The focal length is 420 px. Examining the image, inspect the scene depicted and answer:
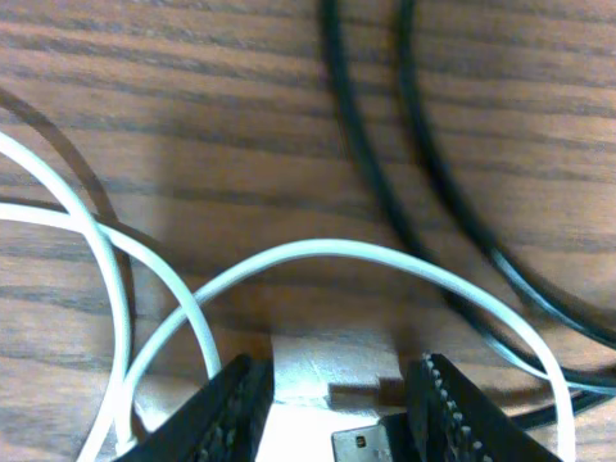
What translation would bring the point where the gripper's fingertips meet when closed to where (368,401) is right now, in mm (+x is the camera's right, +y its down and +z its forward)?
(9, 8, 7)

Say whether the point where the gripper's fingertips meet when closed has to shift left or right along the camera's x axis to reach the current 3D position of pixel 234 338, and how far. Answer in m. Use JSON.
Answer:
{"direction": "left", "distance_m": 0.023}

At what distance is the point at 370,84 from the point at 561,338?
0.079 meters

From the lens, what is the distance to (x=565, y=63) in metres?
0.089

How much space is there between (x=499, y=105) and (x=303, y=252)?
55mm

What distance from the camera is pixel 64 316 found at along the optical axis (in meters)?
0.094

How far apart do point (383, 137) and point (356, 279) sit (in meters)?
0.032

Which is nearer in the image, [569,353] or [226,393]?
[226,393]

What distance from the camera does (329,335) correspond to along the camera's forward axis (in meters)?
0.098

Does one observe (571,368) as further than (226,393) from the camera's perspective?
Yes

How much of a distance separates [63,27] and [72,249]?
0.144ft

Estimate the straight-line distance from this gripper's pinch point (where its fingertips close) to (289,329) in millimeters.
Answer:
16

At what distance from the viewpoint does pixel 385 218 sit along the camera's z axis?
0.094 metres

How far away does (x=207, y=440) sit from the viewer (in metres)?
0.066

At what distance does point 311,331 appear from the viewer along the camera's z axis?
0.098 metres

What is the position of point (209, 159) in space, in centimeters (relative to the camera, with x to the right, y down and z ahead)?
(-2.0, -1.5, 9.0)

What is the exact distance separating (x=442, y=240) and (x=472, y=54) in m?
0.042

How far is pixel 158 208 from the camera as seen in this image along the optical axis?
9.1cm

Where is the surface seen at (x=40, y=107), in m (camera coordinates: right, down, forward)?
(-0.053, -0.025, 0.086)

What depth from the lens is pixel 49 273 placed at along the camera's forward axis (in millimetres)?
92

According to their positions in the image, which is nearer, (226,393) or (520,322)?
(226,393)

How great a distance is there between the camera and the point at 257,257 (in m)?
0.093

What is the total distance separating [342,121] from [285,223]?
0.025 meters

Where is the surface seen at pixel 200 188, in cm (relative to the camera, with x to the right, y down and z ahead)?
(-2.2, -0.9, 9.1)
